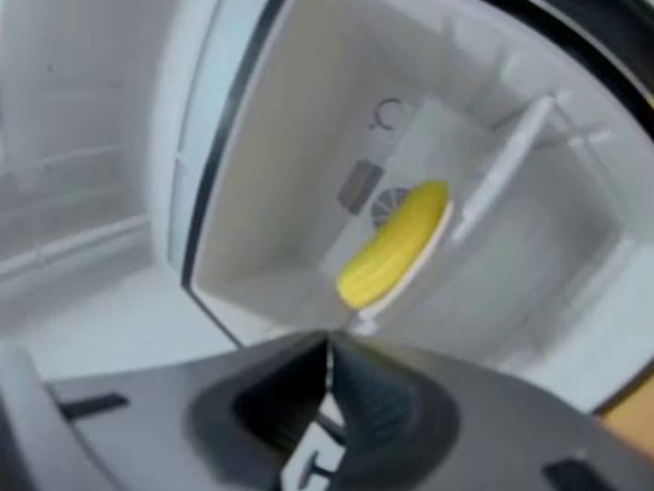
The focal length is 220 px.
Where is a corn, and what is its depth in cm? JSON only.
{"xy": [395, 243], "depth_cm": 18.8}
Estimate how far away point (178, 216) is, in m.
1.494
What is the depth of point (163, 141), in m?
1.321
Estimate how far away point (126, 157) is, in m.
1.644
